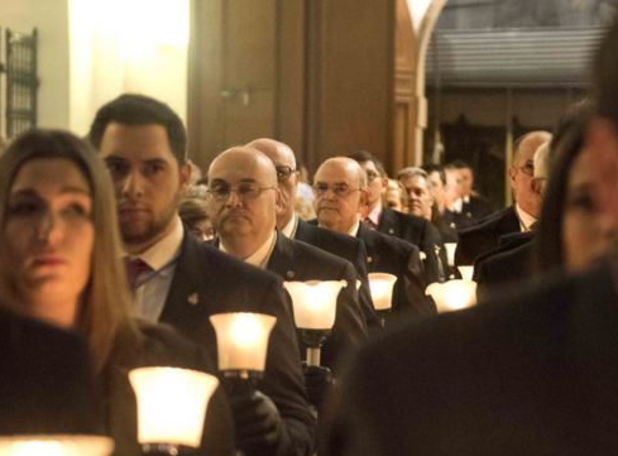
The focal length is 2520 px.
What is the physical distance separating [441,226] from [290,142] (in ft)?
8.39

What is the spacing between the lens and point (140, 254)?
691cm

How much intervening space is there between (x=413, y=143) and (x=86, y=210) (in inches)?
987

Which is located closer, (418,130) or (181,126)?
(181,126)

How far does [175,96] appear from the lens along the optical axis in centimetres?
2561

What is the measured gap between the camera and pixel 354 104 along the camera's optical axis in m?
24.5

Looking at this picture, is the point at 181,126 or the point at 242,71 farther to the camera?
the point at 242,71

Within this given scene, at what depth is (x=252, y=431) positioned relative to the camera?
5.60 m

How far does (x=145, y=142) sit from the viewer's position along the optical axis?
7398 millimetres

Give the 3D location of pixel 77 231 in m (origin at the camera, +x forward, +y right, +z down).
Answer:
(5.25, -0.48, 0.01)

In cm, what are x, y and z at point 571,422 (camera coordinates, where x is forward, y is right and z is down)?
(251, 26, 19)

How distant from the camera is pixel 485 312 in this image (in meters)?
2.64

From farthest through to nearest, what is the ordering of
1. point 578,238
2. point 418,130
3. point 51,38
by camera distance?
1. point 418,130
2. point 51,38
3. point 578,238

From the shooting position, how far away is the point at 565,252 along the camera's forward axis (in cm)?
489

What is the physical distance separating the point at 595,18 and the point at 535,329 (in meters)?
38.8

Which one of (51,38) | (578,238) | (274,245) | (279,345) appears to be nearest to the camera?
(578,238)

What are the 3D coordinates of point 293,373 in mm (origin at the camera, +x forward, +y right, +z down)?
(7046, -42, 406)

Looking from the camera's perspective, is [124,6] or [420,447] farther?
[124,6]

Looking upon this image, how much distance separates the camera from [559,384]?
254cm

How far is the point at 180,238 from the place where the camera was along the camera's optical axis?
6940 millimetres

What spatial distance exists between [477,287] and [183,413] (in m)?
3.66

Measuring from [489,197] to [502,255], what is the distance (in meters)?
36.1

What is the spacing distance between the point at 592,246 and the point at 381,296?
6505 mm
